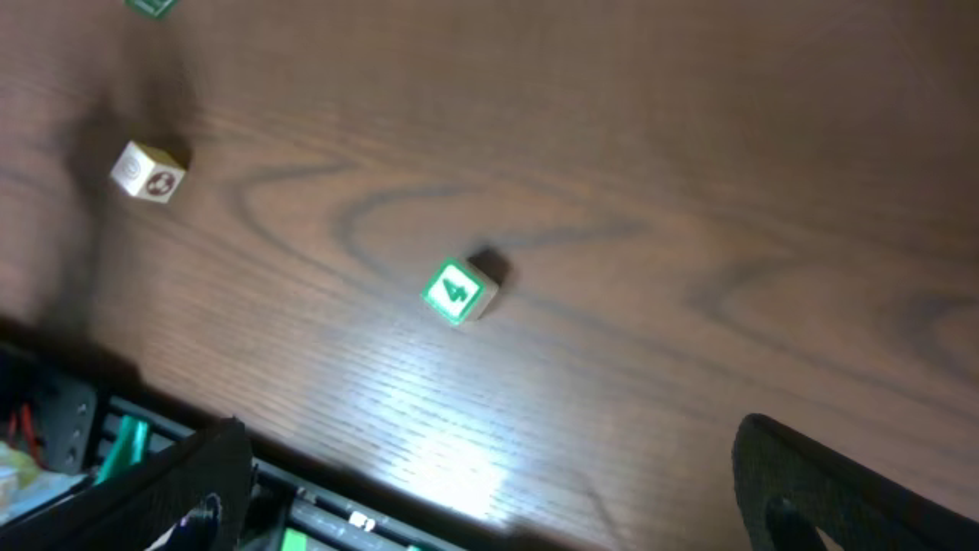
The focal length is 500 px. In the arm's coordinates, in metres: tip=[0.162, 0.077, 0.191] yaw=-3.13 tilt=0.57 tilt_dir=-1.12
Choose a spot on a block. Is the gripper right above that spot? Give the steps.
Block: at (147, 173)
Where the gripper would land: (579, 360)
Error right in the image ≈ -0.302 m
Error up in the image ≈ 0.127 m
Image right, in the arm's axes = (cos(yaw), sin(yaw)) = (cos(-3.13), sin(-3.13)) = (-1.000, -0.012)
Image up, in the arm's axes = (-sin(yaw), cos(yaw)) = (0.012, -1.000)
Move = error right * image right + error up * image up = -0.302 * (-1.000, -0.012) + 0.127 * (0.012, -1.000) = (0.304, -0.123) m
Goal = tip + move = (0.162, 0.077) + (0.304, -0.123) = (0.466, -0.046) m
Distance to move = sqrt(0.304^2 + (-0.123)^2) = 0.328 m
Lined up (within 0.02 m)? 0.328 >= 0.02, so no
